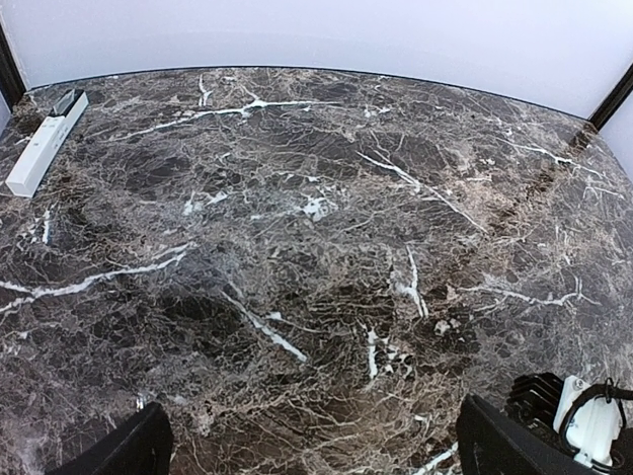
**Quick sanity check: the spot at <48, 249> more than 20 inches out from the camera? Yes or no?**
No

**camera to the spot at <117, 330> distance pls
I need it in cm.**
~23.6 centimeters

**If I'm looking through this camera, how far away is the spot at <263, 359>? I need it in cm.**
~24.9 centimeters

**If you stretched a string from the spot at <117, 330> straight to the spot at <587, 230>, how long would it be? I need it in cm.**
~58.0 centimeters

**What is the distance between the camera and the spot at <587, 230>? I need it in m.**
~0.399 meters

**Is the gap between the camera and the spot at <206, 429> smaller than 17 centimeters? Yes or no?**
No

